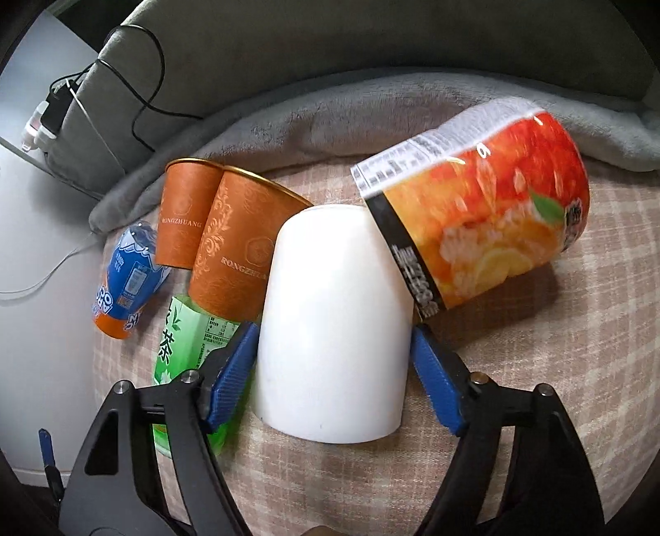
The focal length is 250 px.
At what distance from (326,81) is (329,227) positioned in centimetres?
14.3

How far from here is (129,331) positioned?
0.698ft

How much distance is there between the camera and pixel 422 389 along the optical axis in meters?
0.130

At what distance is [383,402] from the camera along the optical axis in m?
0.084

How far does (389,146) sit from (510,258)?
120 mm

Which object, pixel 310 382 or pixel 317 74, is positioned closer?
pixel 310 382

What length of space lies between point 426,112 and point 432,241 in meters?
0.109

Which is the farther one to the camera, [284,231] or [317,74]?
[317,74]

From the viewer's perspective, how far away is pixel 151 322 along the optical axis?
0.229 meters

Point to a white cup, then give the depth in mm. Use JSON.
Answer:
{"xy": [330, 330], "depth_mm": 89}

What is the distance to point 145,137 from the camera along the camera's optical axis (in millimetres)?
221

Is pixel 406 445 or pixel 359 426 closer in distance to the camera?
pixel 359 426

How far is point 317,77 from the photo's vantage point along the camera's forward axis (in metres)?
0.169

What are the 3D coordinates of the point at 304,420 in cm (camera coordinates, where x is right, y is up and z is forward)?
(-1.0, -5.8, 7.8)

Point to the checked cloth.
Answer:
(557, 371)

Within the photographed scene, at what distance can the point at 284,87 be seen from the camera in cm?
17.7

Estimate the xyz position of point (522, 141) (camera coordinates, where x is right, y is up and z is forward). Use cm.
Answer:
(7.2, 4.5, 6.8)

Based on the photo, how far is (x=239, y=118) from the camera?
18.7 cm

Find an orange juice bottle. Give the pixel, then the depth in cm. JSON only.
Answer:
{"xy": [487, 223], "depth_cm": 8.0}

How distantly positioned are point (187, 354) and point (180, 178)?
5.17 inches
